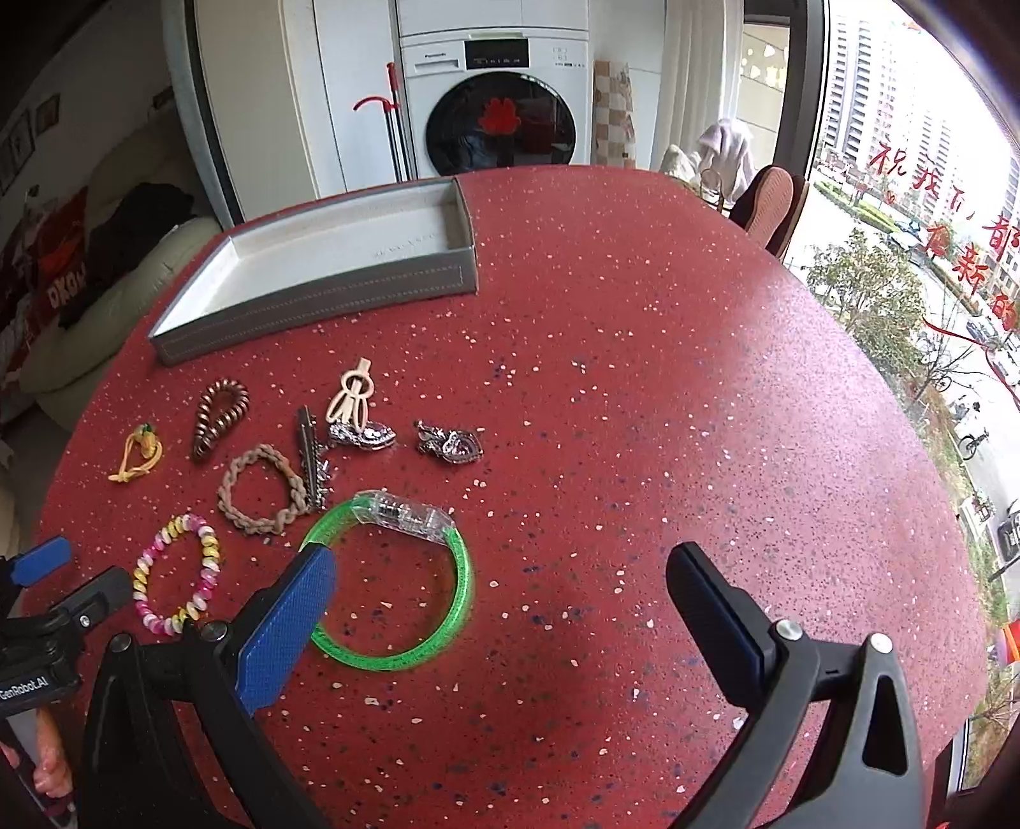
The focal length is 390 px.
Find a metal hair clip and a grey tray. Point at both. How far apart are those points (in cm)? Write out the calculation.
Metal hair clip: at (451, 444), depth: about 18.5 cm
Grey tray: at (391, 245), depth: about 32.7 cm
Offset in the image plane: about 19.8 cm
Depth offset = 32.7 - 18.5 = 14.2 cm
Total distance = sqrt(offset in the image plane^2 + depth offset^2) = sqrt(19.8^2 + 14.2^2) = 24.4 cm
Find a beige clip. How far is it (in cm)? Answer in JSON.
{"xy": [349, 407], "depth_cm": 19.3}
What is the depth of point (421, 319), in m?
0.256
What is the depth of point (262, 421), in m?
0.210
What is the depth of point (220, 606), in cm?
14.0
